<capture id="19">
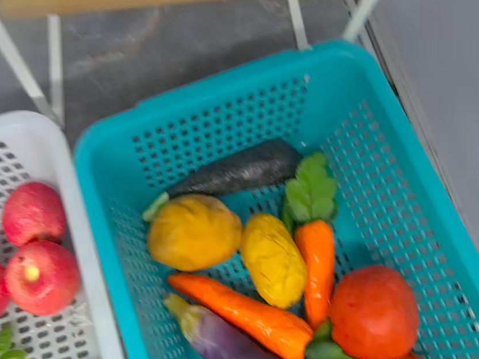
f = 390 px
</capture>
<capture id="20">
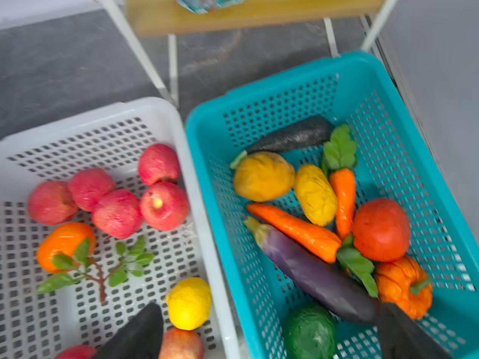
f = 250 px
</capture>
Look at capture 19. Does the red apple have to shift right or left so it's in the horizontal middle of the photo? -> right
